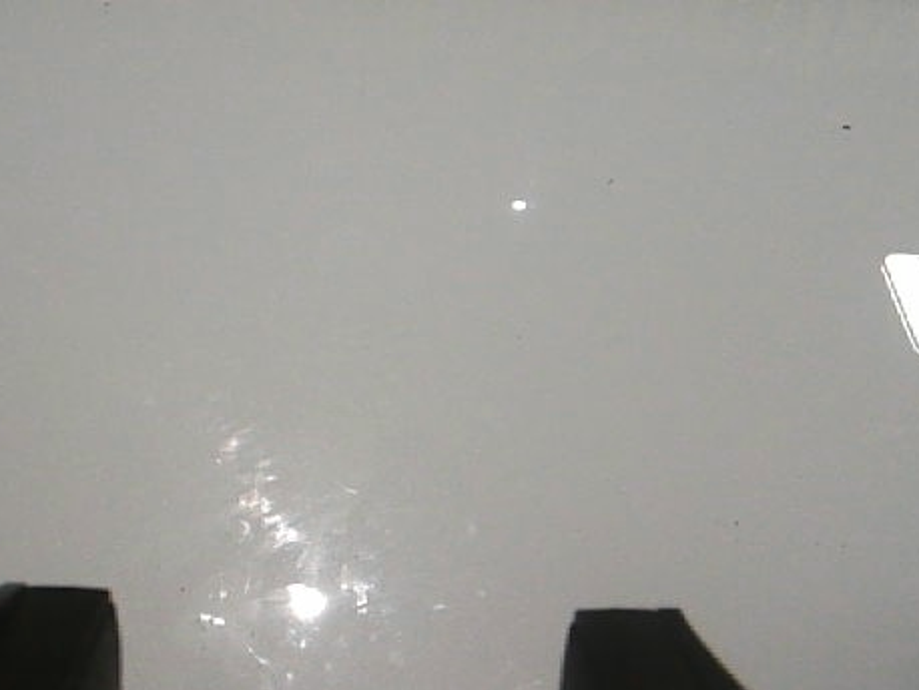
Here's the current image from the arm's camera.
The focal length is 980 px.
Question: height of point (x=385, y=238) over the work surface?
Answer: Its height is 0.0 cm.

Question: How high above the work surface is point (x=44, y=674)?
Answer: It's 25.9 cm up.

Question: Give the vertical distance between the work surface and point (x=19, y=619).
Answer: Its height is 25.5 cm.

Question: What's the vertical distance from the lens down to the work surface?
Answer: The camera is at 34.6 cm.

